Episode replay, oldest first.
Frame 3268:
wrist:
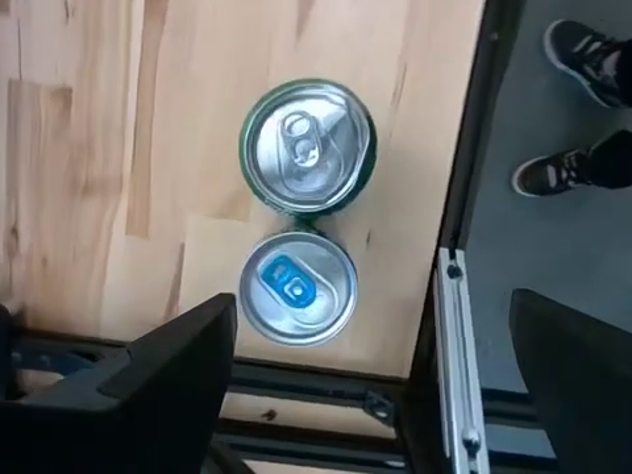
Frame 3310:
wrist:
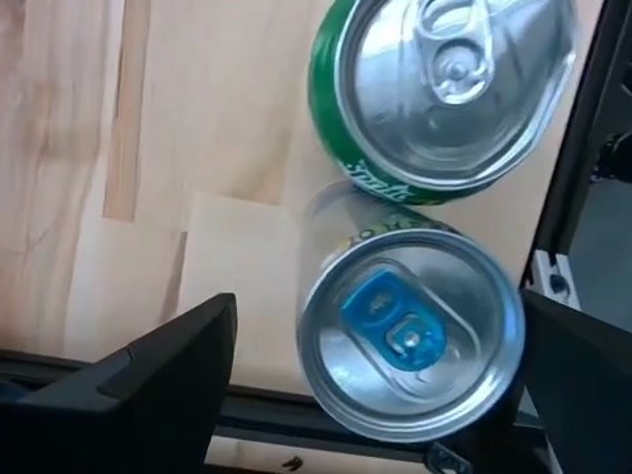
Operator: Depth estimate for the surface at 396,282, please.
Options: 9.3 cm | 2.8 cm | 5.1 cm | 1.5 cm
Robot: 9.3 cm
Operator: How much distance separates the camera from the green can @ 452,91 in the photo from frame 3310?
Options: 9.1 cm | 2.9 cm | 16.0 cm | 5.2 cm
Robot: 9.1 cm
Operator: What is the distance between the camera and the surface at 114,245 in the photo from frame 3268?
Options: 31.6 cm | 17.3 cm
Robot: 31.6 cm
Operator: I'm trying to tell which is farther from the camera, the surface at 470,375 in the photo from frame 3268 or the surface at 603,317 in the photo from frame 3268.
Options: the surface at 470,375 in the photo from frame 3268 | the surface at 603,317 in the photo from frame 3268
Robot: the surface at 603,317 in the photo from frame 3268
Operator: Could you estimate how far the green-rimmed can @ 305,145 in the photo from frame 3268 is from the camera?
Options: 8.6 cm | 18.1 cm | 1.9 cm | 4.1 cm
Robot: 18.1 cm
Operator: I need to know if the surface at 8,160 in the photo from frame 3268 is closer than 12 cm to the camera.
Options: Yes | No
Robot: No
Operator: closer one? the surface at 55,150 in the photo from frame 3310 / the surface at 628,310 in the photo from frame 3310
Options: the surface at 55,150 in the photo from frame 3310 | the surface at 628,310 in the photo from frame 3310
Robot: the surface at 55,150 in the photo from frame 3310
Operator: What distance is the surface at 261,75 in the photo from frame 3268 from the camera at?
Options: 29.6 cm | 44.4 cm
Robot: 29.6 cm
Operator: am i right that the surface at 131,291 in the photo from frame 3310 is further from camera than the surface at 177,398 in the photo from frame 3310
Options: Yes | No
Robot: Yes
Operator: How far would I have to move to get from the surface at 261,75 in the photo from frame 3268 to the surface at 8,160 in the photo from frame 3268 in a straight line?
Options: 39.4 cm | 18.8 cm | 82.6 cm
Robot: 18.8 cm
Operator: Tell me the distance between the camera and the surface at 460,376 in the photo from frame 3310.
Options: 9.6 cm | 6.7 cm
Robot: 9.6 cm
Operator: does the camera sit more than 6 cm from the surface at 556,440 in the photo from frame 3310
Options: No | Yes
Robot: Yes
